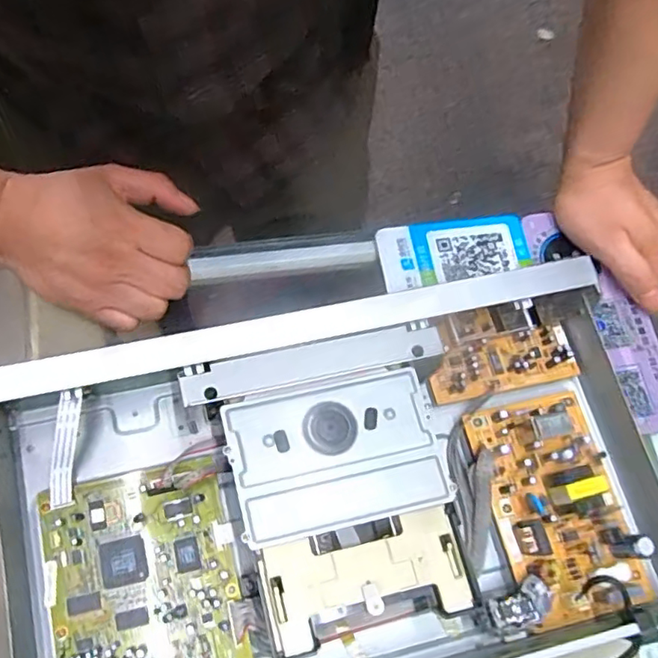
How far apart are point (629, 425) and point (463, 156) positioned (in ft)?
5.527

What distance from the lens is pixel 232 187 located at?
59.1 centimetres

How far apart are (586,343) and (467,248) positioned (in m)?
0.123

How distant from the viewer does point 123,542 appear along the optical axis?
342mm

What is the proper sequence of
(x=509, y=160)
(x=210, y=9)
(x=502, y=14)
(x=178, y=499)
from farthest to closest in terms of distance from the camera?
(x=502, y=14) → (x=509, y=160) → (x=178, y=499) → (x=210, y=9)

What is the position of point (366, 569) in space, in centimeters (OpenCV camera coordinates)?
(2.3, 14.7, 32.7)

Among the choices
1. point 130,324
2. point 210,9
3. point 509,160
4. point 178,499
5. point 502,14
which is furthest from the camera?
point 502,14

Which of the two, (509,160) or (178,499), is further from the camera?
(509,160)

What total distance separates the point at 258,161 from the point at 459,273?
240 mm

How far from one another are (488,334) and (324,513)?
19.5 cm

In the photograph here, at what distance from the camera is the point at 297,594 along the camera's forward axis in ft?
1.033

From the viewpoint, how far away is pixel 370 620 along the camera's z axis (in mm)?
355

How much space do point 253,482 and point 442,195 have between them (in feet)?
5.632

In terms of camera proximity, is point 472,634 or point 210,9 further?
point 472,634

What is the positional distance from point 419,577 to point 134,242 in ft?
0.942

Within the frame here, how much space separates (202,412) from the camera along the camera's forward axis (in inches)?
15.22

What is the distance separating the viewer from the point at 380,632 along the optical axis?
357 millimetres

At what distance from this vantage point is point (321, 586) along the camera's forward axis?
0.319 metres

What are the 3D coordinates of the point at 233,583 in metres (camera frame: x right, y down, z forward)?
(-0.063, 0.167, 0.342)

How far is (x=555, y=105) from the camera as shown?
2004mm

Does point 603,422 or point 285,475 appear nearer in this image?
point 285,475

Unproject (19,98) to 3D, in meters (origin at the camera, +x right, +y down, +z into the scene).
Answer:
(-0.278, -0.204, 0.496)

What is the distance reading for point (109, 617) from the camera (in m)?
0.323
